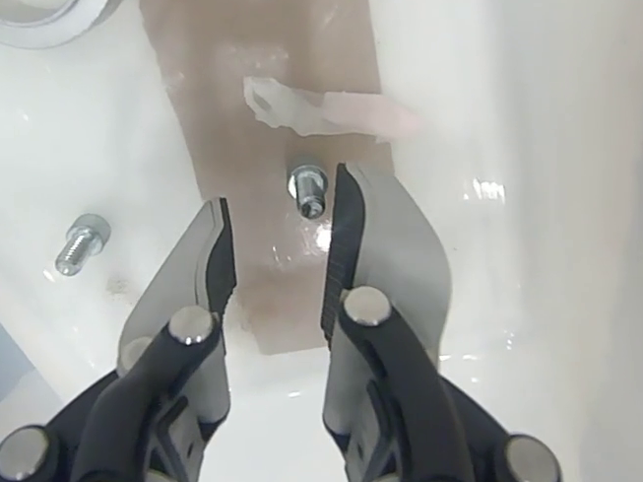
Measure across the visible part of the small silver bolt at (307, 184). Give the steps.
True size ≈ 1.8 cm
Edge pixels: (307, 163), (307, 219)
Size in the image = 219 − 163 = 56 px
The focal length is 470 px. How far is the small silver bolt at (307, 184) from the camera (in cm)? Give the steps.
Distance = focal length × true size / size in the image = 470 × 1.8 / 56 = 15.1 cm
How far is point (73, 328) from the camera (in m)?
0.182
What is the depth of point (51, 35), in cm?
11.4
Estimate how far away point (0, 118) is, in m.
0.136
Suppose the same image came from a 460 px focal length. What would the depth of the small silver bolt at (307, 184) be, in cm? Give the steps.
Distance = focal length × true size / size in the image = 460 × 1.8 / 56 = 14.8 cm
